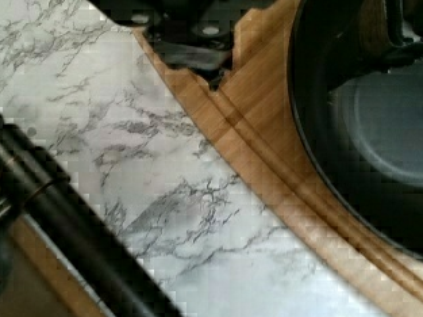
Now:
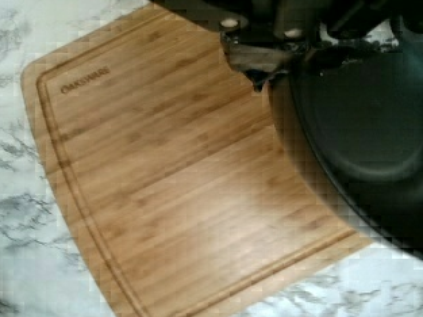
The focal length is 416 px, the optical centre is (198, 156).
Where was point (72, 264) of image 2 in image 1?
[291, 270]
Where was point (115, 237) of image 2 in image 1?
hidden
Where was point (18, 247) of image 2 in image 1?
[197, 267]
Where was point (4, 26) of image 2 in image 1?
out of view
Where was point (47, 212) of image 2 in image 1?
[223, 201]
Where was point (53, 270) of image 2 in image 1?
[263, 286]
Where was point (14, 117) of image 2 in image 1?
[125, 80]
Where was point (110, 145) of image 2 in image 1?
hidden
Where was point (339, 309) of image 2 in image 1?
out of view
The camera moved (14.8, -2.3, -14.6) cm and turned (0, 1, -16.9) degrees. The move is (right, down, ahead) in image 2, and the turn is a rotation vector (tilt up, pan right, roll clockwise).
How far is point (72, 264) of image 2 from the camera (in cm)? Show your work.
Match in image 1: (291, 270)
Lens distortion: small
With the camera's turn undone = (291, 270) rotated by (0, -1, 16.9) degrees = (247, 291)
Disparity in x = 247 - 72 = 175 px
Pixels from centre = 247 - 198 = 49 px
Depth = (focal length * move right - pixels from centre * move ahead) / disparity = (416 * 14.8 - 49 * (-14.6)) / 175 = (6156.8 - (-715.4)) / 175 = 6872.2 / 175 = 39.3 cm
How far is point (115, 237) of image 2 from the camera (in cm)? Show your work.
Match in image 1: hidden, so can't triangulate
Depth ~ 38.2 cm
